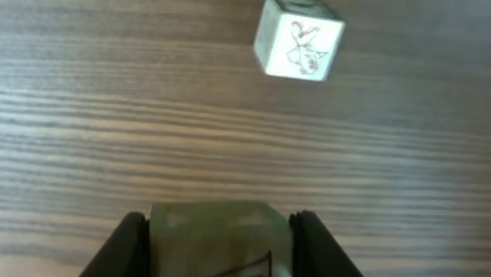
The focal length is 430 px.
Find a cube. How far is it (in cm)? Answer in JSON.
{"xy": [300, 28], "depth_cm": 19.2}
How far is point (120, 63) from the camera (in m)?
0.220
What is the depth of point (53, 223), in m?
0.267
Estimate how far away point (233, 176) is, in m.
0.265
